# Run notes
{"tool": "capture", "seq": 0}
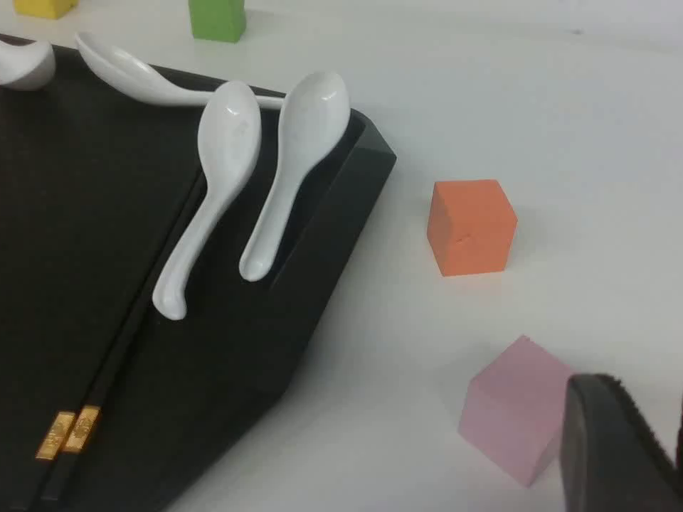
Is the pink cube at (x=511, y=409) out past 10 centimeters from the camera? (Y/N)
Y
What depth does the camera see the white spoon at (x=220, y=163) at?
Close to 37.3 centimeters.
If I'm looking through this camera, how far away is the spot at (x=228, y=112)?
I'd say 38.2 centimeters.
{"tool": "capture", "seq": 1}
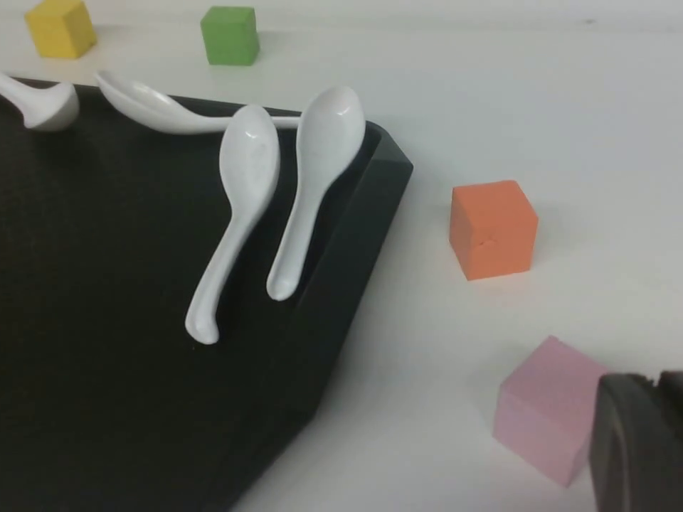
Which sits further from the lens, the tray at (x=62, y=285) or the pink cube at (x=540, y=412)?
The farther one is the tray.
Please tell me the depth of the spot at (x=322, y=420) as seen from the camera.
Approximately 27.2 centimeters.
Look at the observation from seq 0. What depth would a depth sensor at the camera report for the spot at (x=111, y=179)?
The camera is 37.8 centimeters from the spot at (x=111, y=179).
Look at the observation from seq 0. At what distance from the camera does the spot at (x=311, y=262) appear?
About 30.1 centimeters from the camera.
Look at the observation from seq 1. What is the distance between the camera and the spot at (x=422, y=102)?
Roughly 47.0 centimeters.
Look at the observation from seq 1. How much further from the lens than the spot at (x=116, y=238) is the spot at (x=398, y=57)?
15.6 centimeters, approximately.
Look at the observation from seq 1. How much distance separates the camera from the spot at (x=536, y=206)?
36.8 centimeters or so.
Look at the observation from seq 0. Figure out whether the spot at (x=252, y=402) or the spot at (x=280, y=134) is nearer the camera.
That would be the spot at (x=252, y=402).
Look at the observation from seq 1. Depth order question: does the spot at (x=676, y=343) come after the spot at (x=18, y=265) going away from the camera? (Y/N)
N
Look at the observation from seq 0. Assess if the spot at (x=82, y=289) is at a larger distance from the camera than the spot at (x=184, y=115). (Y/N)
N
